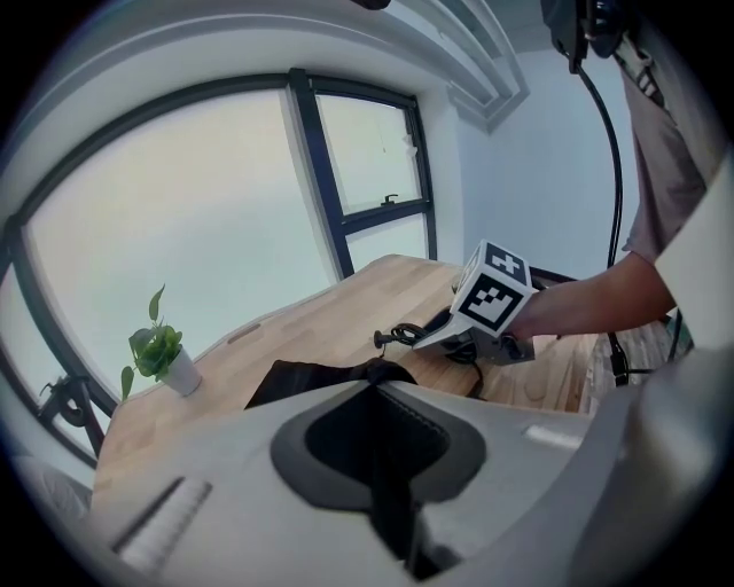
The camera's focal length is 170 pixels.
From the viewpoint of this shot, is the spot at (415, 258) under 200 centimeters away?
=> yes
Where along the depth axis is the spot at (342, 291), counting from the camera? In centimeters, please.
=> 56.6 centimeters
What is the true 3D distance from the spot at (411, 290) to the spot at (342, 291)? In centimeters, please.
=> 22.4 centimeters
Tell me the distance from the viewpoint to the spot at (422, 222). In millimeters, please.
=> 1361 millimeters
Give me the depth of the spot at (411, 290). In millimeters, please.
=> 487 millimeters
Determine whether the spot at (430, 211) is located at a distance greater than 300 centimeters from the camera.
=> no
